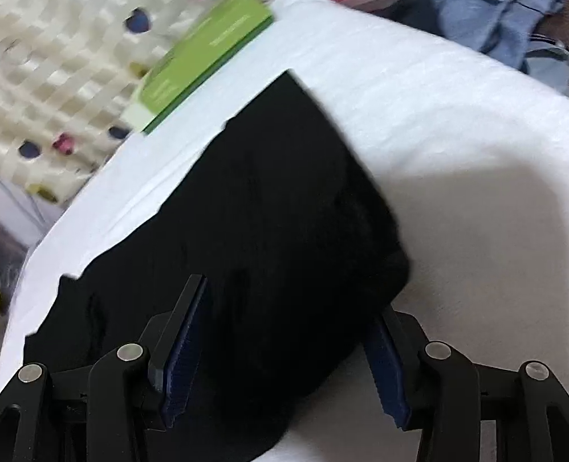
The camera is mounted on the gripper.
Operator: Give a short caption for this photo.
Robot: Black cloth on a white surface near gripper fingers
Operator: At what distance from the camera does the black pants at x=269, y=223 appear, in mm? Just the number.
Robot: 158
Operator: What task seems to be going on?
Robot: The robot seems to be folding or picking up a piece of black cloth.
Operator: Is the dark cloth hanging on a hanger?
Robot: No, it is lying on a white surface.
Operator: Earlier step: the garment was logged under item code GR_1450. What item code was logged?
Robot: The garment was logged under item code GR_1450.
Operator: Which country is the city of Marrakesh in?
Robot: Marrakesh is in Morocco.
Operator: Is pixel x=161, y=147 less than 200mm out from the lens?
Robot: No.
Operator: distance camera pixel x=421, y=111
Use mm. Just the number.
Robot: 159
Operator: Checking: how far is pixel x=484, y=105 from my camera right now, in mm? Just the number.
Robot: 136
